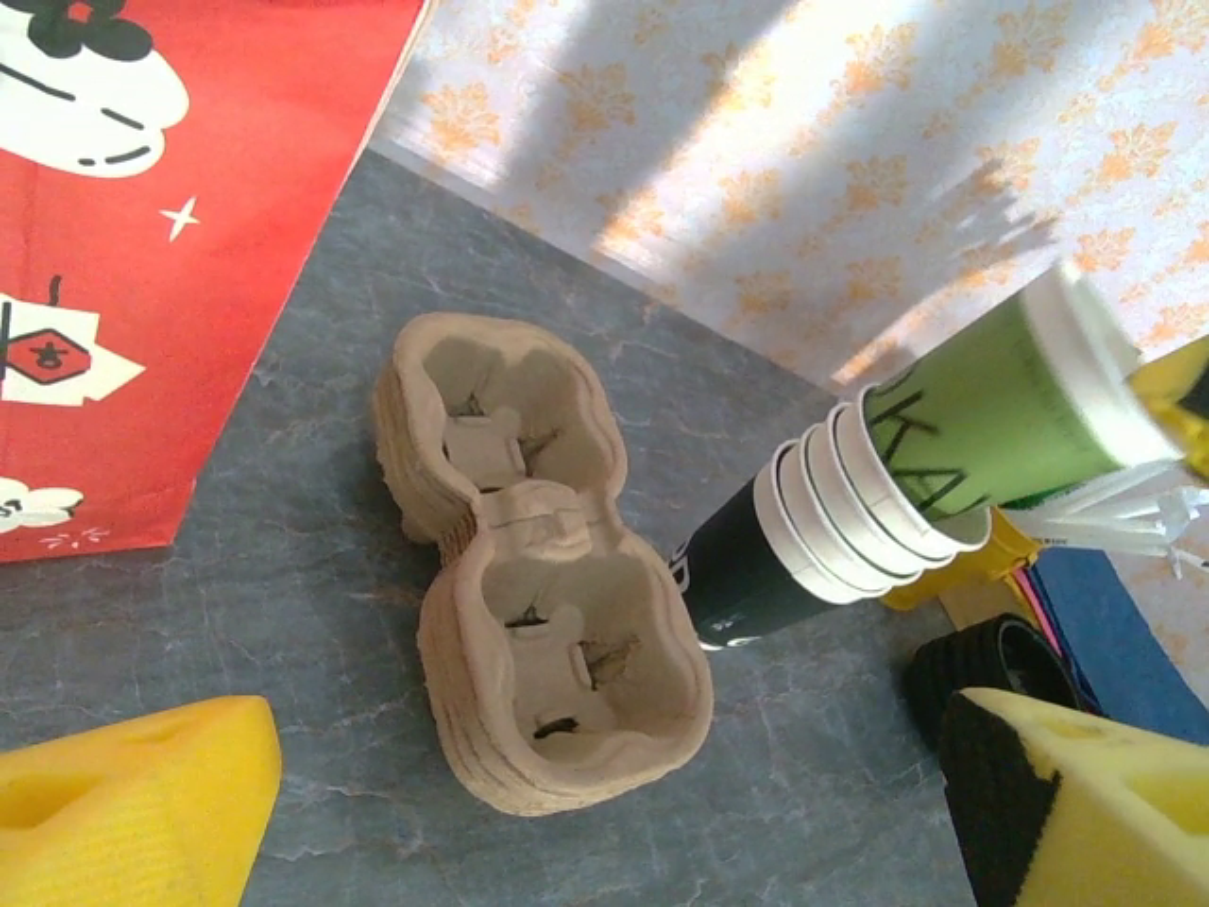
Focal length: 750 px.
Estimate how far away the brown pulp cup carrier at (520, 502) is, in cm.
31.9
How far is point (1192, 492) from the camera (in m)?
0.47
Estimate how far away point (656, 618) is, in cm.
31.0
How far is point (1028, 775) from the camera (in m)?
0.07
